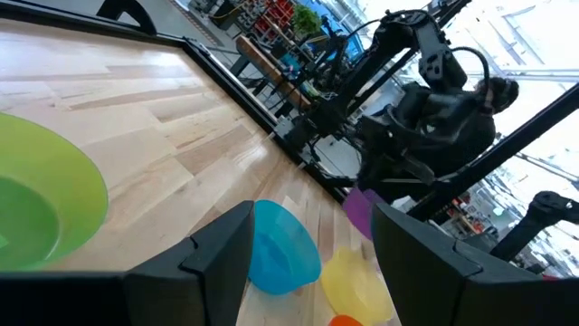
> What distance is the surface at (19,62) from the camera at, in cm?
approximately 30.6 cm
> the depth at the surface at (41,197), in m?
approximately 0.224 m
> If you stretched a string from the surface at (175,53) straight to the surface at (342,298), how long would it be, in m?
approximately 0.608 m
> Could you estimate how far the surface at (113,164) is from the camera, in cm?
approximately 30.3 cm
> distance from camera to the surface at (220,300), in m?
approximately 0.072 m
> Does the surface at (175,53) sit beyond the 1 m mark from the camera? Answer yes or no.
no
